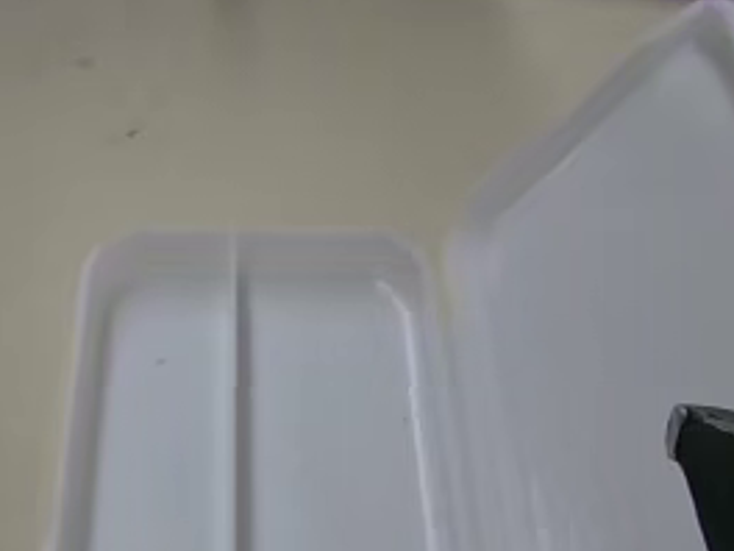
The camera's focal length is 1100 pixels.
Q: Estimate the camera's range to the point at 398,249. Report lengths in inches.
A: 12.0 inches
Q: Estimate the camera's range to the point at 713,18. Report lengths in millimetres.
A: 231 millimetres
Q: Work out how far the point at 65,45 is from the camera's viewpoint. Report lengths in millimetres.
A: 364 millimetres
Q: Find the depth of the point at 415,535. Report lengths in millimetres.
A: 245 millimetres
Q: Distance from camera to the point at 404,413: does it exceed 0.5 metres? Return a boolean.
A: false
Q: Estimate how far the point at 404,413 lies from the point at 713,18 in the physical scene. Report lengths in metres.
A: 0.108 metres
